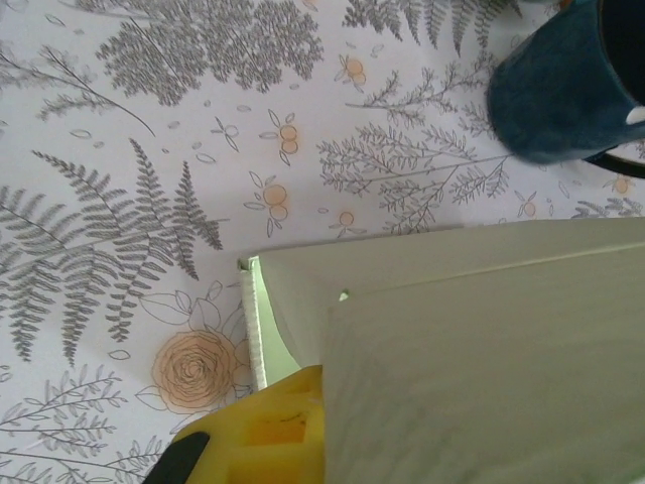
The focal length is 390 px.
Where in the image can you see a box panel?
(484, 343)

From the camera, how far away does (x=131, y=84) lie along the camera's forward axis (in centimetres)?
20.2

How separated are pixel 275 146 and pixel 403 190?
8.1 centimetres

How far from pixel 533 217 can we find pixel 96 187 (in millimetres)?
264

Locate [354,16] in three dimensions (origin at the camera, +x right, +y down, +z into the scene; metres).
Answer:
(0.018, -0.141, 0.244)

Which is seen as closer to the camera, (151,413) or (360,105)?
(151,413)

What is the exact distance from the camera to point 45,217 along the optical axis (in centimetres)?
18.5

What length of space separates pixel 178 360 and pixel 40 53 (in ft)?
0.545

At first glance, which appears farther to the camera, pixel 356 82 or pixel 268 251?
pixel 356 82

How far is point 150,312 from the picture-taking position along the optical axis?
193mm

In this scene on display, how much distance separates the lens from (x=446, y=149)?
252 millimetres

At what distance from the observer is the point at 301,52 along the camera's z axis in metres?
0.231

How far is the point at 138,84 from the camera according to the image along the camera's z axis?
0.203 meters

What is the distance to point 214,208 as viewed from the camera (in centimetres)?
20.7

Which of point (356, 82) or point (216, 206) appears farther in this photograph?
point (356, 82)

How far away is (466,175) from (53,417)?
25.9cm

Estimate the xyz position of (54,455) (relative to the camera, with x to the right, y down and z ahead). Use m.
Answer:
(-0.122, 0.096, 0.176)

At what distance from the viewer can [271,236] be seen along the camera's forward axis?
21.4 centimetres
